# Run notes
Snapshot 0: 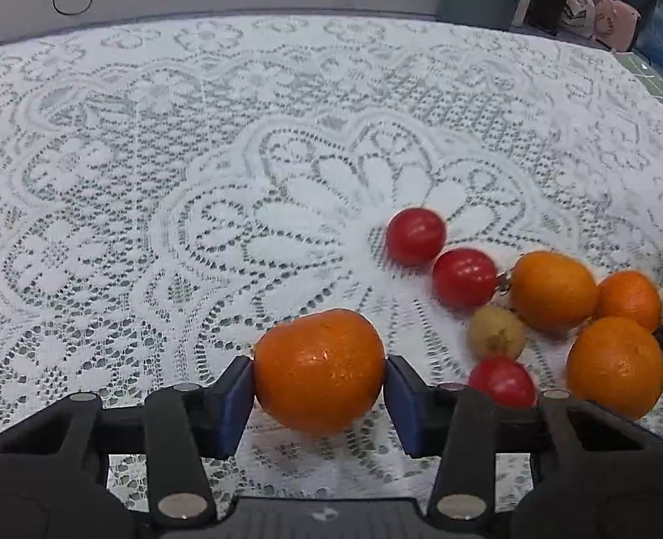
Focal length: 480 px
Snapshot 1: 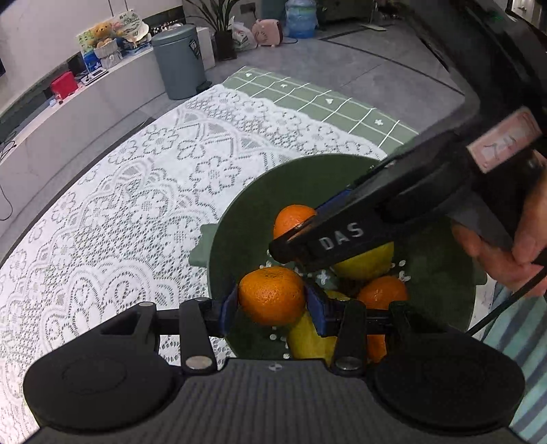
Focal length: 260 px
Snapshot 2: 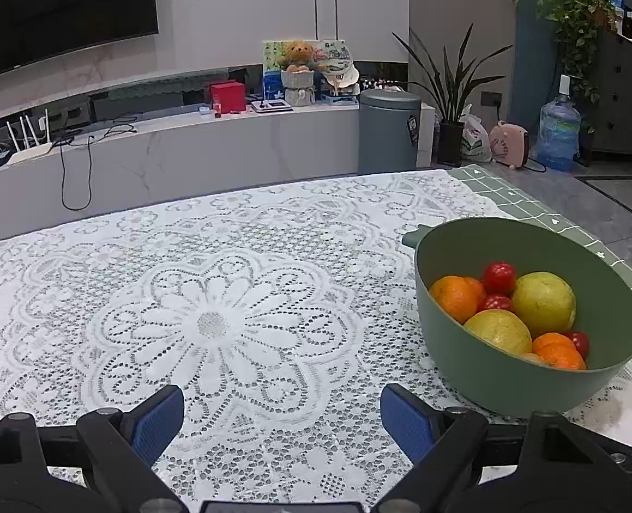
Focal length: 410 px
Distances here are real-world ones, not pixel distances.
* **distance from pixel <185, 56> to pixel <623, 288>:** 177 centimetres
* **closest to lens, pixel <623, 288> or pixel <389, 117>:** Pixel <623, 288>
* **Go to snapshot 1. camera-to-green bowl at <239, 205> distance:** 19 centimetres
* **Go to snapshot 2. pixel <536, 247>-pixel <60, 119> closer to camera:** Pixel <536, 247>
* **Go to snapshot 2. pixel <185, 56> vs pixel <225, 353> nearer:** Pixel <225, 353>
